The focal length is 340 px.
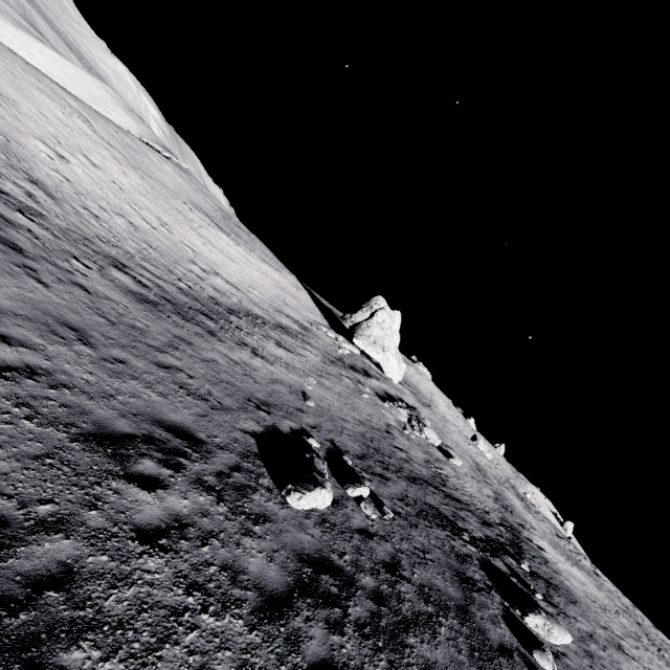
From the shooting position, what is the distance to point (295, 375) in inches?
687

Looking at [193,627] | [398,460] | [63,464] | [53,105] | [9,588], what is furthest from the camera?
[53,105]

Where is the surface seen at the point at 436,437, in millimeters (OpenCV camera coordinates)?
(6583, 6651, 21828)

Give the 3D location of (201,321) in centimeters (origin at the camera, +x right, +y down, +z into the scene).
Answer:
(-617, -60, 1548)

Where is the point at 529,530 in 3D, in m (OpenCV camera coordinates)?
(11.41, 11.47, 19.69)

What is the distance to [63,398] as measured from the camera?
21.2ft

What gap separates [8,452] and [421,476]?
14791 mm

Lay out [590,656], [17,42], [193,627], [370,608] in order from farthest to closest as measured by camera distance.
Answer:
[17,42]
[590,656]
[370,608]
[193,627]

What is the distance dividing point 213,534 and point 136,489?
1528 mm

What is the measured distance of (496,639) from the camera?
332 inches

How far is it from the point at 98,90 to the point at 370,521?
324 feet

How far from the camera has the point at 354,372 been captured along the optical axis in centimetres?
2562

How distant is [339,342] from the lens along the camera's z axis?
100 feet

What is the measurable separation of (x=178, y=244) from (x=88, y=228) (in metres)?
7.49

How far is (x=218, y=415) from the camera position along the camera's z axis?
31.9ft

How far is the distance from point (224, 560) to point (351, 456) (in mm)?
7834

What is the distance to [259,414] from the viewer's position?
1138cm

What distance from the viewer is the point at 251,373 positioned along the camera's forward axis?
14.2m

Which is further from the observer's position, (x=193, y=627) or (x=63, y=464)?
(x=63, y=464)

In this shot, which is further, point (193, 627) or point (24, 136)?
point (24, 136)

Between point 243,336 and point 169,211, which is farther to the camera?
point 169,211

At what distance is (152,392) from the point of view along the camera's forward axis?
858cm

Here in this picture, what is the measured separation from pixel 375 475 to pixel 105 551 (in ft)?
32.1
